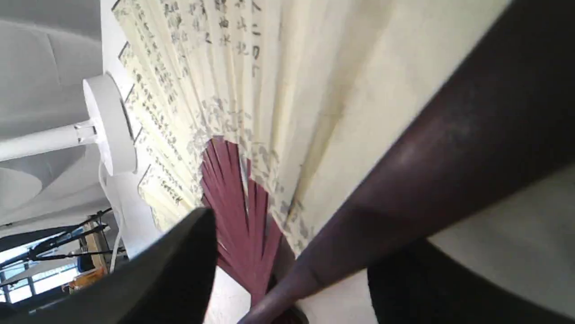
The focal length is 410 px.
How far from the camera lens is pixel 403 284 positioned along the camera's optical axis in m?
0.09

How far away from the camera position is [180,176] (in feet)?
1.19

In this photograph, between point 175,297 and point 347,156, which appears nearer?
point 175,297

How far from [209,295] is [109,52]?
0.49 m

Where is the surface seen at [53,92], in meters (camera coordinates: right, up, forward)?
(-0.605, 0.119, 1.045)

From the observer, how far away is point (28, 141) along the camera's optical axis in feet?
1.83

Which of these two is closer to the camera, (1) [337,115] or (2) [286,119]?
(1) [337,115]

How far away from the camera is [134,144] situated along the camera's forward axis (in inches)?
21.70

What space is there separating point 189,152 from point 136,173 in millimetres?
316

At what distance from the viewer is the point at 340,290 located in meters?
0.18

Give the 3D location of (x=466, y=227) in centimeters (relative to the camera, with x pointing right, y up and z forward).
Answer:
(4.9, -2.5, 11.5)

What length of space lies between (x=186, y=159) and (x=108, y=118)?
261 mm

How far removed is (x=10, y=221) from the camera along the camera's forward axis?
8.610 ft

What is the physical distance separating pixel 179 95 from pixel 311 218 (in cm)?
16.5

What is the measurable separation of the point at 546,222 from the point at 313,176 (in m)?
0.08

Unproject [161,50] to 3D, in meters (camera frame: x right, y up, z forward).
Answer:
(-0.097, 0.066, 0.304)

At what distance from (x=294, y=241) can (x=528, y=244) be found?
101mm

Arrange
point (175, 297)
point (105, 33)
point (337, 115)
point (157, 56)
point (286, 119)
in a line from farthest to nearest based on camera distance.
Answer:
point (105, 33)
point (157, 56)
point (286, 119)
point (337, 115)
point (175, 297)

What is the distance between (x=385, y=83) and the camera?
116 mm

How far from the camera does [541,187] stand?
94 mm

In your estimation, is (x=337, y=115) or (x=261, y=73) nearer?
(x=337, y=115)

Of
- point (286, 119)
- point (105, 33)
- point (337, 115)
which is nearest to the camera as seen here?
point (337, 115)

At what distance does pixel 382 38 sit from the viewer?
0.371 feet
